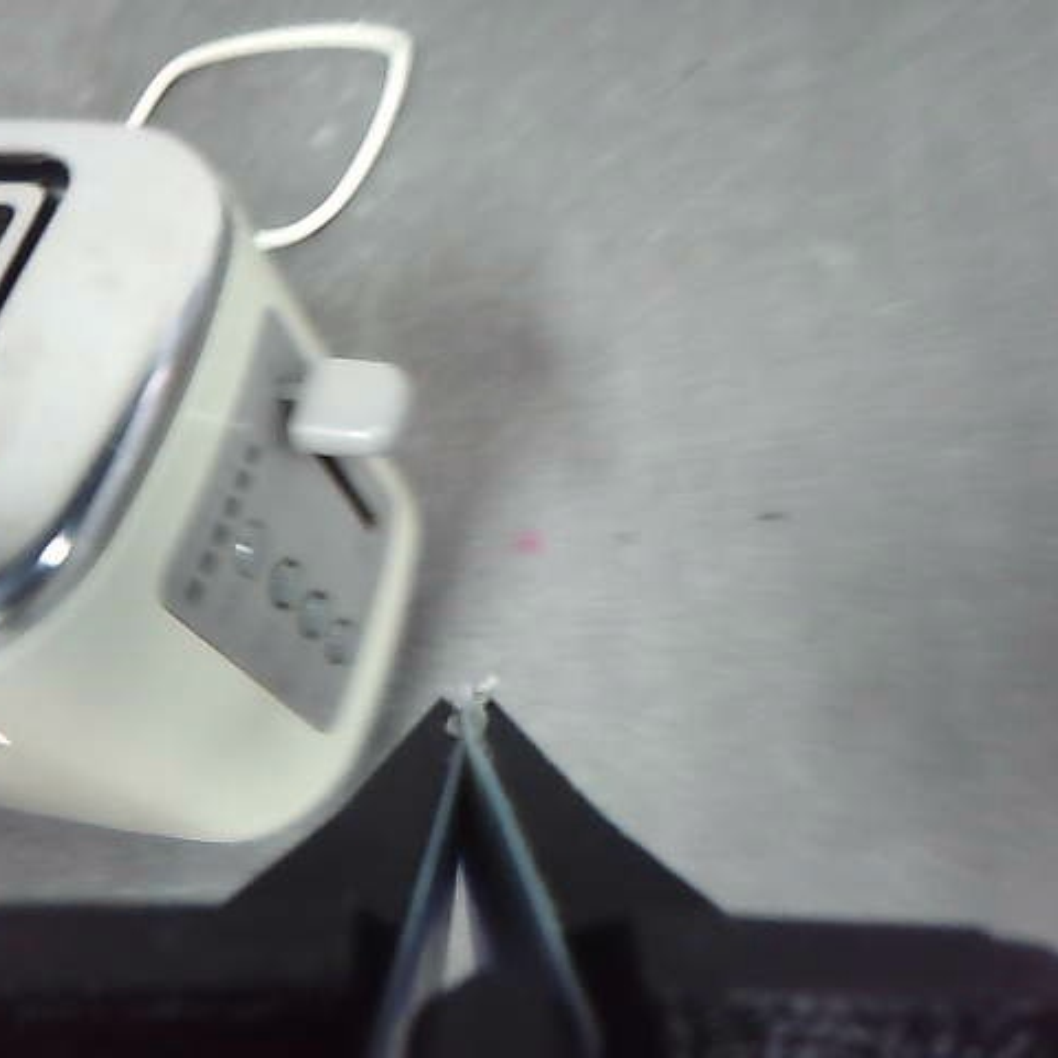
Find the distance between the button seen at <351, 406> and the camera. 26.0 centimeters
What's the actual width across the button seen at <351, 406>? 3.0 centimeters
